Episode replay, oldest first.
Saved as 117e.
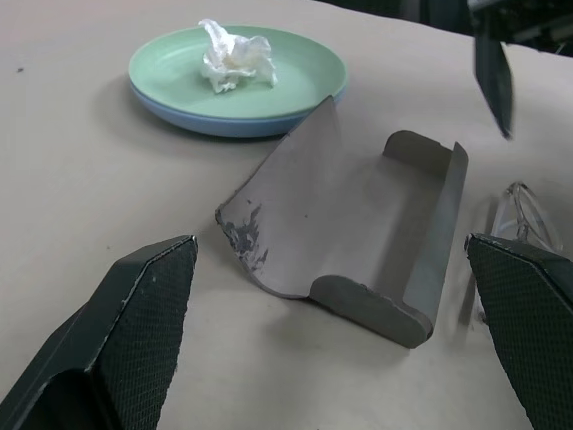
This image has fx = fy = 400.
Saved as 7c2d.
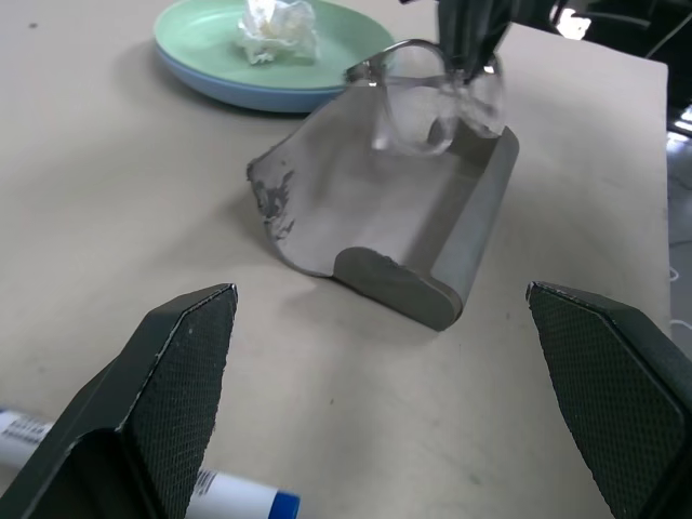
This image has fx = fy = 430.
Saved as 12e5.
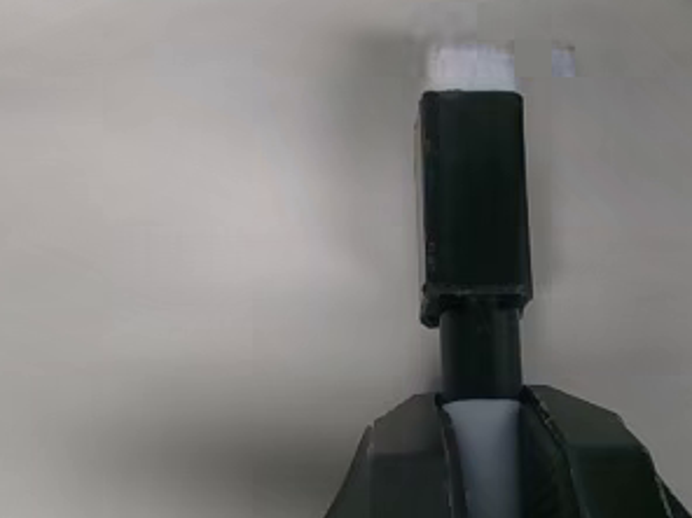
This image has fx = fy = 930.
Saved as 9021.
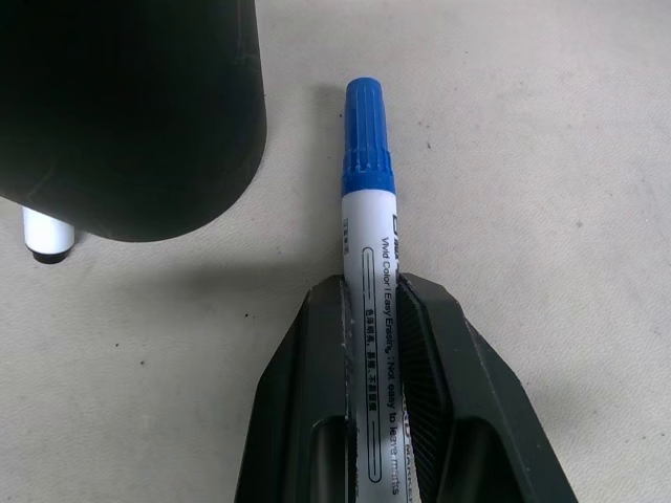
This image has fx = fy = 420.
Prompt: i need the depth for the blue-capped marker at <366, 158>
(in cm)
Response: 10.1

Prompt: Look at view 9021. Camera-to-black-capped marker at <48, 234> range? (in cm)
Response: 9.8

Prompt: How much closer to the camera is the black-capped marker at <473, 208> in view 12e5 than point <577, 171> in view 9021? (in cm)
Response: 2.6

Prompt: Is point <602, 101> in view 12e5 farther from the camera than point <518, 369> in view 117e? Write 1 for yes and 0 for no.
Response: 1

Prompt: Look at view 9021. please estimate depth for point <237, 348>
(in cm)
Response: 9.9

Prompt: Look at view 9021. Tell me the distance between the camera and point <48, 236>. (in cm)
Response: 9.8

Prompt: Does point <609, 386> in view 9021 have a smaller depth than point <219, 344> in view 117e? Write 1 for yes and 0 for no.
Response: 1

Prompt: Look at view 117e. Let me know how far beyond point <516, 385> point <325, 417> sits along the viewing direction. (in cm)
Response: 7.3

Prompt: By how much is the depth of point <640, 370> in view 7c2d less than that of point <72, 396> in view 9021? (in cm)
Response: 2.9

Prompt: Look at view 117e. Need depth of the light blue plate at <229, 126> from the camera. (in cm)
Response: 27.4

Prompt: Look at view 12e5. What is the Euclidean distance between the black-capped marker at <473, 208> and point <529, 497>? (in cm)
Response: 3.1

